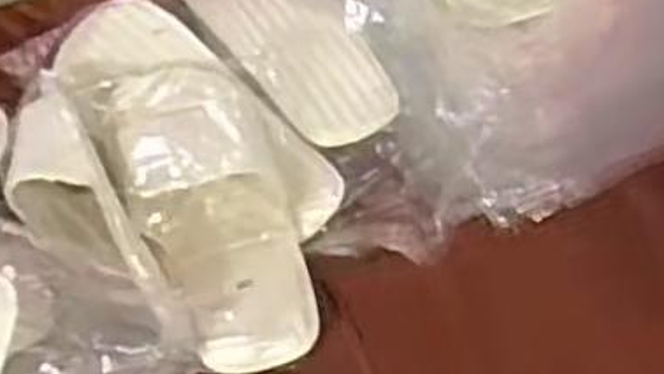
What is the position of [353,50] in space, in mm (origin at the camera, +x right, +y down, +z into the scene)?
(17, -99, 815)

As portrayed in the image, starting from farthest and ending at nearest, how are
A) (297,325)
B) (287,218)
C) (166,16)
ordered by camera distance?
(166,16), (287,218), (297,325)

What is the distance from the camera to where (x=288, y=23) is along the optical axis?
0.843 metres

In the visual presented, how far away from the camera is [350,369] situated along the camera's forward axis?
2.308 feet

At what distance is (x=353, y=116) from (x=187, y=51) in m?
0.138

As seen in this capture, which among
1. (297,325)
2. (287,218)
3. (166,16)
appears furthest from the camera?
(166,16)

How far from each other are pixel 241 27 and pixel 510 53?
202 mm

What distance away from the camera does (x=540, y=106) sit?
756 mm

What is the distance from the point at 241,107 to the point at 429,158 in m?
0.131

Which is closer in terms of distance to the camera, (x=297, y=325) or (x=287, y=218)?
(x=297, y=325)

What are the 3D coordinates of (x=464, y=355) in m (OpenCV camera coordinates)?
(0.089, 0.114, 0.744)

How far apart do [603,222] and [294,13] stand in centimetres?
28.1

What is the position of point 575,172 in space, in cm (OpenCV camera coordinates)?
(16.9, -1.0, 76.3)

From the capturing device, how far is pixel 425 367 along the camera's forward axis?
743 millimetres

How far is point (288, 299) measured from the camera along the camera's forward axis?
70.2 cm

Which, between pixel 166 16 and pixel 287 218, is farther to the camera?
pixel 166 16

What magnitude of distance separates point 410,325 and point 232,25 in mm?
270

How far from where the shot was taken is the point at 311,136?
782 mm

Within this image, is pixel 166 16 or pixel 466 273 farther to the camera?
pixel 166 16

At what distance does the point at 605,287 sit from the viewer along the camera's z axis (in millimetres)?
735

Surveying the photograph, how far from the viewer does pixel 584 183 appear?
2.505 ft

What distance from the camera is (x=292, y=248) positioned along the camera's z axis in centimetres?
73.7

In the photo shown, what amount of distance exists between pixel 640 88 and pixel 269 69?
0.267 m
